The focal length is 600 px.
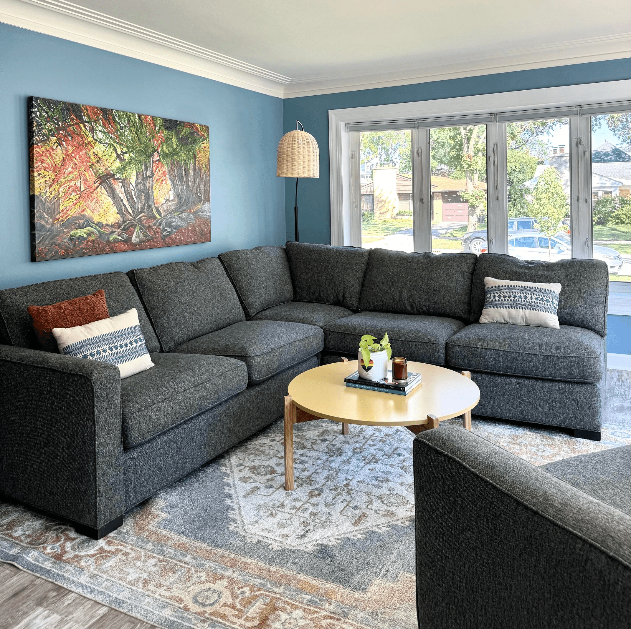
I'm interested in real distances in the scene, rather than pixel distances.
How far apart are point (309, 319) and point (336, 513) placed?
1733mm

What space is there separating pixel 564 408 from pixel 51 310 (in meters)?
2.66

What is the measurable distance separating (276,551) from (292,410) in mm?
652

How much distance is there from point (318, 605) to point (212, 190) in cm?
334

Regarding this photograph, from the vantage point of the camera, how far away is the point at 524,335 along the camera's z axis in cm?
340

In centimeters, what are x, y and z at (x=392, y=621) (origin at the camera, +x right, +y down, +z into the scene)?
(24, 95, 186)

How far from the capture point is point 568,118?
4.46 meters

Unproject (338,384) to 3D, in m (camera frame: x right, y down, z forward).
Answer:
(0.11, 0.34, 2.93)

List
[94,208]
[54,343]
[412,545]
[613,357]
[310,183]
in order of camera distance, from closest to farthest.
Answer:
[412,545] < [54,343] < [94,208] < [613,357] < [310,183]

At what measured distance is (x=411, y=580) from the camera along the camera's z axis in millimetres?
2055

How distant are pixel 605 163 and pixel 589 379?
1.99 meters

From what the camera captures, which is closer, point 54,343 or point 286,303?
point 54,343

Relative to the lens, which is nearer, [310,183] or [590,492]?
[590,492]

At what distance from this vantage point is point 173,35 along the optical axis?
148 inches

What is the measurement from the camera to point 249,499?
2.64 m

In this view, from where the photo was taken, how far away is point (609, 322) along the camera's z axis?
4484 mm

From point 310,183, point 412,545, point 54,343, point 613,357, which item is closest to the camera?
point 412,545

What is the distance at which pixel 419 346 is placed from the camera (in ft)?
11.9

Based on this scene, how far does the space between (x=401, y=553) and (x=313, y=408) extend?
690 mm

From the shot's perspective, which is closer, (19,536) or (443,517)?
(443,517)

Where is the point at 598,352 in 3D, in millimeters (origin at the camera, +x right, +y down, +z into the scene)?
(1516, 206, 3221)

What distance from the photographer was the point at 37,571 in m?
2.14

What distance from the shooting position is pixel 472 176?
4.84 meters
